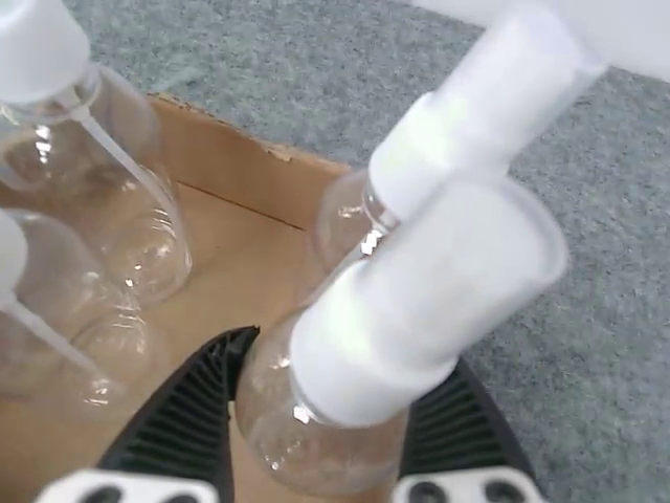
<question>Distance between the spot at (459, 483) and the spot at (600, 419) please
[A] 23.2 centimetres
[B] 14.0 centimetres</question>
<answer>[A] 23.2 centimetres</answer>
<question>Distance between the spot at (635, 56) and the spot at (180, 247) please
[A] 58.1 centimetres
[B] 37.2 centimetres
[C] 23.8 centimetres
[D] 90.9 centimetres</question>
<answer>[B] 37.2 centimetres</answer>
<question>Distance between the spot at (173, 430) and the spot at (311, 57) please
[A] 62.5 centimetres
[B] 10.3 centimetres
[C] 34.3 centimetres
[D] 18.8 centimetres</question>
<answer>[C] 34.3 centimetres</answer>
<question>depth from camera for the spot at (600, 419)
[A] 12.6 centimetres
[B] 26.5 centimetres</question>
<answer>[B] 26.5 centimetres</answer>
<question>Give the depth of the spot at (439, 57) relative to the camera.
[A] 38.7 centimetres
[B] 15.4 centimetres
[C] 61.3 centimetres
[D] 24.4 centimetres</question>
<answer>[A] 38.7 centimetres</answer>
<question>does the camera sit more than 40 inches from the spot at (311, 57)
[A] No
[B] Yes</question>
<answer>[A] No</answer>
